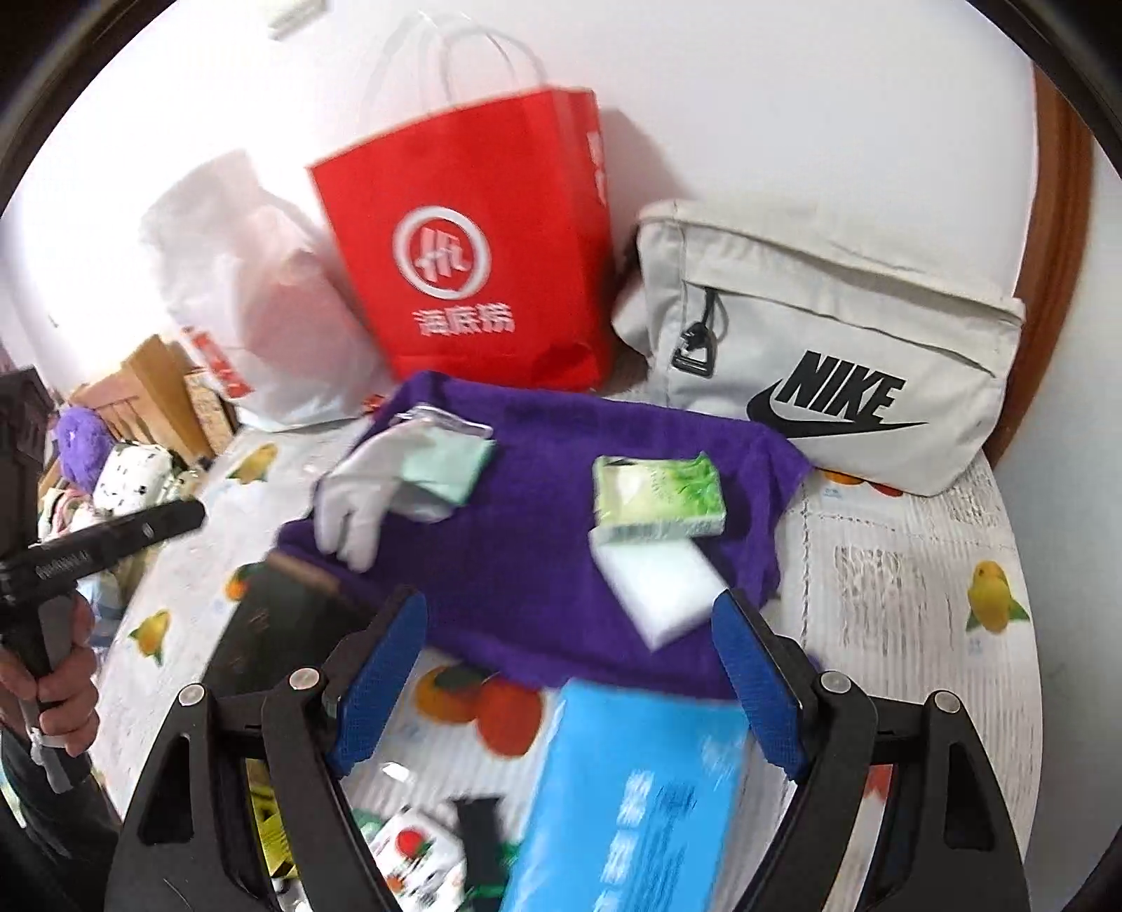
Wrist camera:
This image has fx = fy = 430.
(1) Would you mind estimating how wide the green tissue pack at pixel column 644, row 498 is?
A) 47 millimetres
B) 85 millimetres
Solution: A
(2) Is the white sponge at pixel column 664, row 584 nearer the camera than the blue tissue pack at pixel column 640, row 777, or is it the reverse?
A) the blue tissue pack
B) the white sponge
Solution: A
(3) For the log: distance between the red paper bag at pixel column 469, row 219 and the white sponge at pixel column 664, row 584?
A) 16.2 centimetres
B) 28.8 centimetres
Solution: B
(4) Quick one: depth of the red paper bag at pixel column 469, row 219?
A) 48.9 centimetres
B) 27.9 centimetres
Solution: B
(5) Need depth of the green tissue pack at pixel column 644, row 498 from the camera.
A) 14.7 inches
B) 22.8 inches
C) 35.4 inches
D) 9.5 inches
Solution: D
